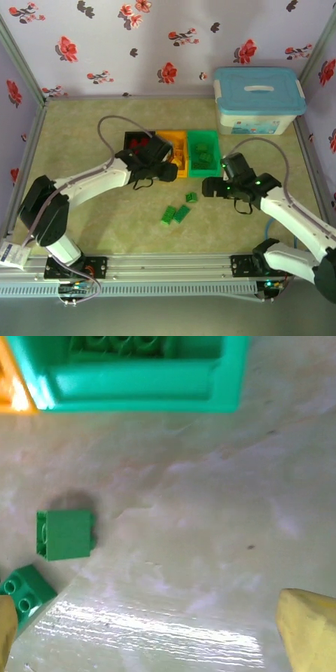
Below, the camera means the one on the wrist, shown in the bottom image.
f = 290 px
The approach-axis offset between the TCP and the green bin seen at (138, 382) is 10.0 centimeters.
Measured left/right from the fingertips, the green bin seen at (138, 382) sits 0.3 centimeters left.
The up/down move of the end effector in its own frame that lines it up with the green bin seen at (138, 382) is 5.9 centimeters up.
